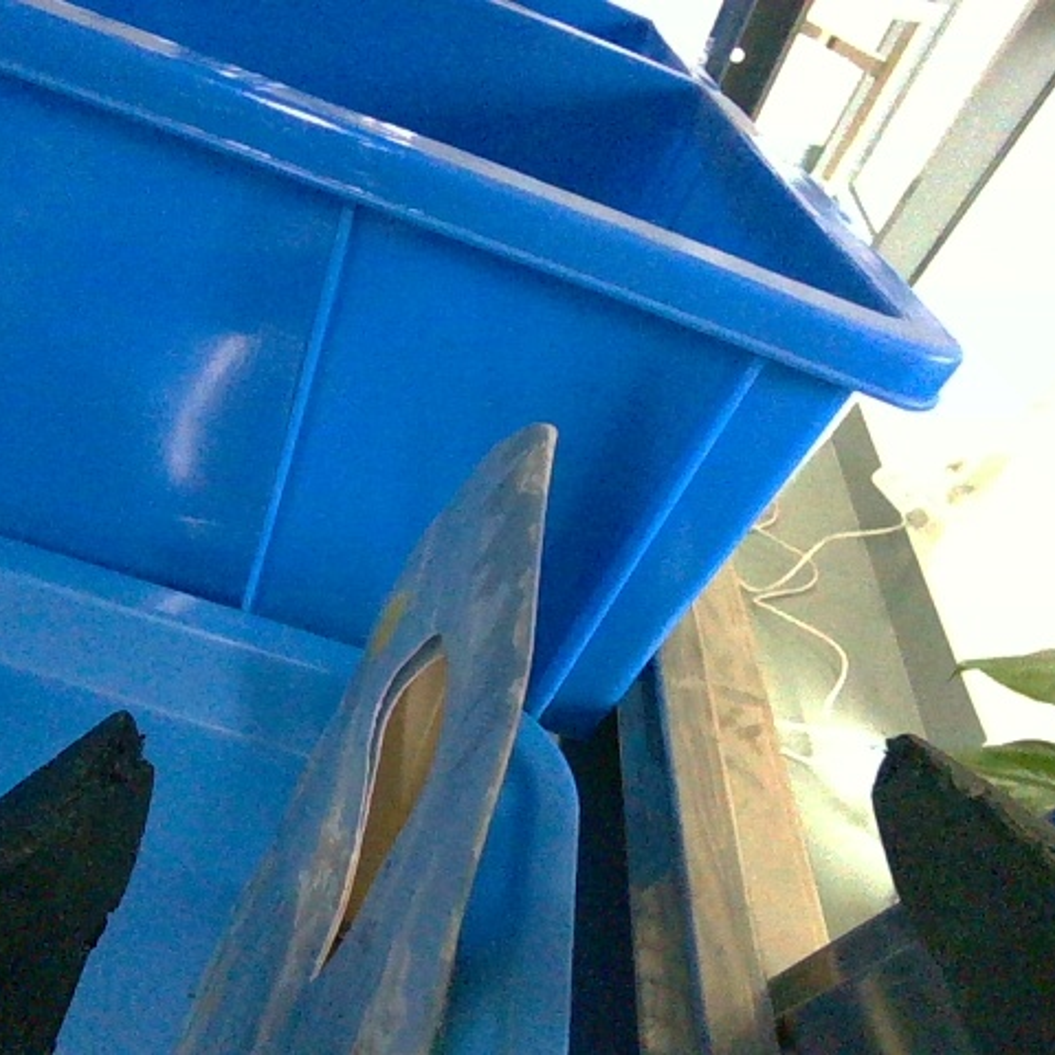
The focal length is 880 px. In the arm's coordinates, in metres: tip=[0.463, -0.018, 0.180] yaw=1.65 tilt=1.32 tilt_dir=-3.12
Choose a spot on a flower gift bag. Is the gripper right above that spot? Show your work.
Flower gift bag: pixel (473, 618)
Spot straight below the gripper: (509, 742)
Offset right in the image ≈ -0.005 m
Offset up in the image ≈ 0.015 m
Image right, in the arm's axes = (cos(yaw), sin(yaw)) = (cos(1.65), sin(1.65)) = (-0.079, 0.997)
Image up, in the arm's axes = (-sin(yaw), cos(yaw)) = (-0.997, -0.079)
Move = offset right * image right + offset up * image up = -0.005 * (-0.079, 0.997) + 0.015 * (-0.997, -0.079) = (-0.015, -0.006) m
Target = tip + move = (0.463, -0.018) + (-0.015, -0.006) = (0.448, -0.024) m
Length of the move = sqrt((-0.015)^2 + (-0.006)^2) = 0.016 m
Lined up (within 0.02 m)? 0.016 < 0.02, so yes
